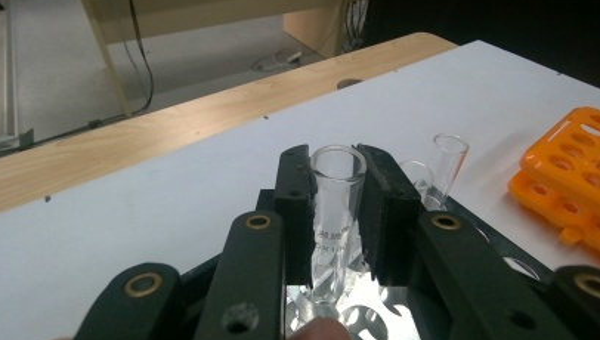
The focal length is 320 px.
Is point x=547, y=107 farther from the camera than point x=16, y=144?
No.

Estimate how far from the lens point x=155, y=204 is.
24.8 cm.

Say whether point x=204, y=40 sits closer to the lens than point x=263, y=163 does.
No.

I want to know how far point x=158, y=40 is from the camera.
202.9 cm.

